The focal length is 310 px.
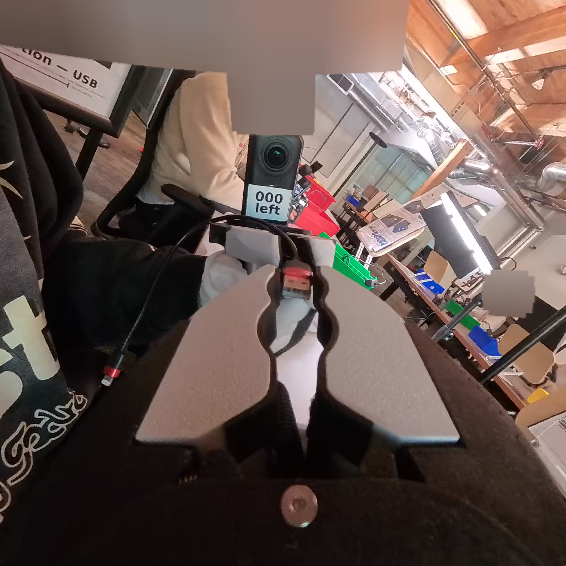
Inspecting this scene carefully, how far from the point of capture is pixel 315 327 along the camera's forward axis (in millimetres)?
665

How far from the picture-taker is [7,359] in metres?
0.243

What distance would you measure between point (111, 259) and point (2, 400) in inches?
6.16

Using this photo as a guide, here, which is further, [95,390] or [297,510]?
[95,390]

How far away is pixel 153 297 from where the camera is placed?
33.6 centimetres

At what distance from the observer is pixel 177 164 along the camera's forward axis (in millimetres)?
959

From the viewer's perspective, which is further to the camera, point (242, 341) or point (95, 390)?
point (95, 390)

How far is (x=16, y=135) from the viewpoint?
257 millimetres

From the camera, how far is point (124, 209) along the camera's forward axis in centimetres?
113.7

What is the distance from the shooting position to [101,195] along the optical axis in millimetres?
2050

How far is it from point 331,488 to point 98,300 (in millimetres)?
351

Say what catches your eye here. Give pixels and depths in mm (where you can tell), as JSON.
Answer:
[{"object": "plug", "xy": [296, 286], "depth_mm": 135}, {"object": "cable", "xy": [138, 319]}]

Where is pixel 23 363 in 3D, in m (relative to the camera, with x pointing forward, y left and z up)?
(0.250, 0.196, -0.062)

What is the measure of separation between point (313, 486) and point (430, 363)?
0.044 m

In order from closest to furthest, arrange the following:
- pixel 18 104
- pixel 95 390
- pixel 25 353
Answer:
pixel 25 353, pixel 18 104, pixel 95 390

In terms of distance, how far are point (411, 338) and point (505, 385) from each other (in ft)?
6.870

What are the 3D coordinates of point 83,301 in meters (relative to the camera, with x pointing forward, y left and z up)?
(0.336, 0.204, -0.019)

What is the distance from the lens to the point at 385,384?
0.240 feet
